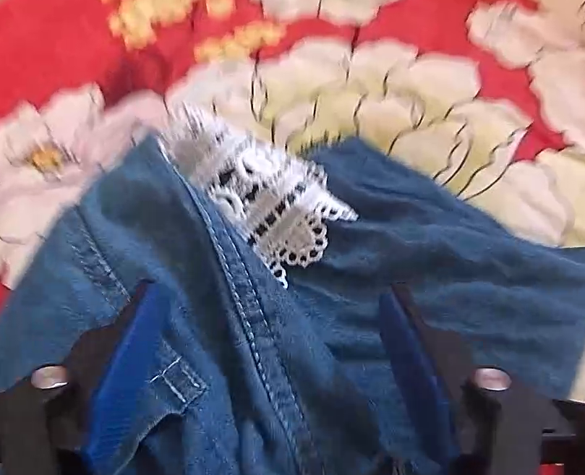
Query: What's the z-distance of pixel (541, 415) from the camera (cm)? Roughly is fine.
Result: Roughly 7 cm.
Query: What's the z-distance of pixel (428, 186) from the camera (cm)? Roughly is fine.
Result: Roughly 16 cm.
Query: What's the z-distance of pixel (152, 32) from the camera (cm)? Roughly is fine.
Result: Roughly 25 cm.
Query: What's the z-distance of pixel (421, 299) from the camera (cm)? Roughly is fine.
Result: Roughly 14 cm.
